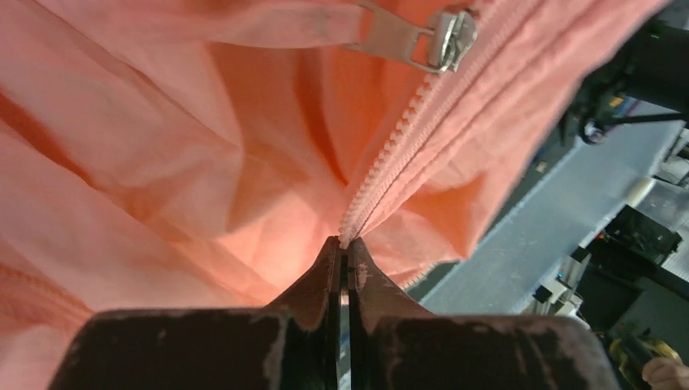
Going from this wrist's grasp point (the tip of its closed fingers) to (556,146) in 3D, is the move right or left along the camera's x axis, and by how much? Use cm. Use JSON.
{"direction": "right", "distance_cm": 20.6}

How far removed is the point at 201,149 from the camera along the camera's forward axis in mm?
125

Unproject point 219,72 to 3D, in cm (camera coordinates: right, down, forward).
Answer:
(-4.3, -4.1, 11.5)

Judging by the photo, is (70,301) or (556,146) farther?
(556,146)

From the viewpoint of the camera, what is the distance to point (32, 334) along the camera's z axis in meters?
0.108

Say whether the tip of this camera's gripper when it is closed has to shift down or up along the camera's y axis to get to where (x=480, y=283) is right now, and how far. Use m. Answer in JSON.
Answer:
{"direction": "down", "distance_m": 0.090}

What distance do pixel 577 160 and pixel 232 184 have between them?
1.351 feet

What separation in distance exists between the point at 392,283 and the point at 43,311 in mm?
109

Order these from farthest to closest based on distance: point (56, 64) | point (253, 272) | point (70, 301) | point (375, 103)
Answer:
point (253, 272)
point (375, 103)
point (70, 301)
point (56, 64)

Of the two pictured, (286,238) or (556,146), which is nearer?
(286,238)

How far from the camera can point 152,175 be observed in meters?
0.119

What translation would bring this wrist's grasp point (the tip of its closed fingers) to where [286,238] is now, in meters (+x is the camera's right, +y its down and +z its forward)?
(-0.031, 0.003, 0.032)

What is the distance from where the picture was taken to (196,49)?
4.11 inches

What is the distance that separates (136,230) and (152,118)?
0.038 meters

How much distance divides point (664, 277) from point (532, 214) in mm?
3514

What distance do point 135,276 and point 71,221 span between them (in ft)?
0.100

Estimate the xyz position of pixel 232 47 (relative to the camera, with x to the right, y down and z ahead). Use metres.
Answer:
(-0.039, -0.049, 0.116)

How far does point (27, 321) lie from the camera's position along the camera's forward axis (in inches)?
4.18

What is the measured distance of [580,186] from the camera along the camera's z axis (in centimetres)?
47.6

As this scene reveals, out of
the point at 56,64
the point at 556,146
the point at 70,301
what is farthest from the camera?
the point at 556,146

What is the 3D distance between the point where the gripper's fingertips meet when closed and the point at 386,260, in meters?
0.056

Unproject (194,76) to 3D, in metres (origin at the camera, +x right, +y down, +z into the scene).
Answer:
(-0.048, -0.037, 0.107)

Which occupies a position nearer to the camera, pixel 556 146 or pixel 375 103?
pixel 375 103

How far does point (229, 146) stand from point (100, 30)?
5.3 cm

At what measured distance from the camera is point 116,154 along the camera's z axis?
0.107 m

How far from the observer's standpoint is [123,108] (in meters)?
0.102

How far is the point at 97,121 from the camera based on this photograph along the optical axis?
9.9cm
